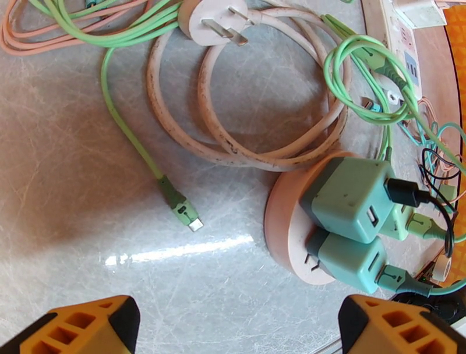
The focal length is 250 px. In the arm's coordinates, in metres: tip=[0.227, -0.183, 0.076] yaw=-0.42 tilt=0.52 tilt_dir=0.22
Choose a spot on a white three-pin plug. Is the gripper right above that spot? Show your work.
White three-pin plug: at (209, 20)
Going straight down, the gripper lands at: (193, 246)
Error right in the image ~ 0.000 m
Error up in the image ~ 0.127 m
Image right, in the arm's axes = (cos(yaw), sin(yaw)) = (cos(-0.42), sin(-0.42)) = (0.913, -0.408)
Image up, in the arm's axes = (-sin(yaw), cos(yaw)) = (0.408, 0.913)
Move = error right * image right + error up * image up = 0.000 * (0.913, -0.408) + 0.127 * (0.408, 0.913) = (0.052, 0.116) m
Target = tip + move = (0.227, -0.183) + (0.052, 0.116) = (0.279, -0.067) m
Distance to move = sqrt(0.052**2 + 0.116**2) = 0.127 m
Lined up (within 0.02 m)? 0.127 >= 0.02, so no
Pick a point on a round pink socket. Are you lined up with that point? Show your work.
Round pink socket: at (285, 233)
Going straight down, the gripper lands at: (193, 246)
Error right in the image ~ 0.050 m
Error up in the image ~ 0.011 m
Image right, in the arm's axes = (cos(yaw), sin(yaw)) = (cos(-0.42), sin(-0.42)) = (0.913, -0.408)
Image up, in the arm's axes = (-sin(yaw), cos(yaw)) = (0.408, 0.913)
Move = error right * image right + error up * image up = 0.050 * (0.913, -0.408) + 0.011 * (0.408, 0.913) = (0.050, -0.010) m
Target = tip + move = (0.227, -0.183) + (0.050, -0.010) = (0.277, -0.193) m
Distance to move = sqrt(0.050**2 + (-0.010)**2) = 0.051 m
Lined up (within 0.02 m)? 0.051 >= 0.02, so no
